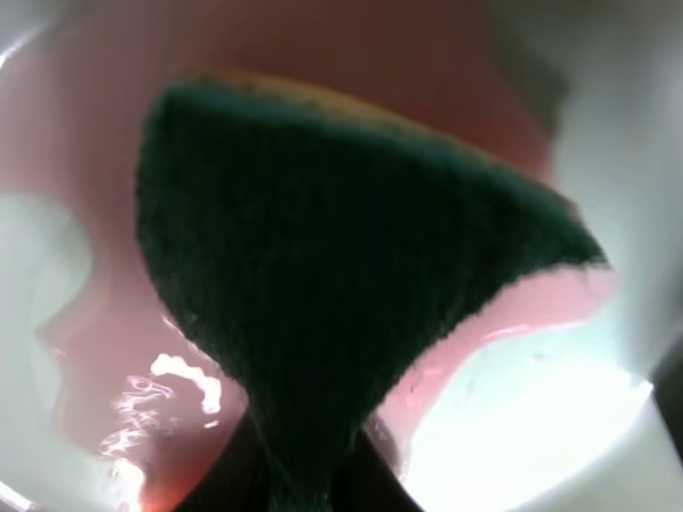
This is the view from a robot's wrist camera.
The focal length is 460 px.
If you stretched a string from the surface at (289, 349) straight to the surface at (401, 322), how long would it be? 1.9 cm
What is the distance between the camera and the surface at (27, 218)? 8.3 cm
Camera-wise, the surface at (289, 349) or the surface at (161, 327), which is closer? the surface at (289, 349)
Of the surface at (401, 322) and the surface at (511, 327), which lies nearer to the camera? the surface at (401, 322)
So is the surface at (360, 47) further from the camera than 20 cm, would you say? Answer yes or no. no
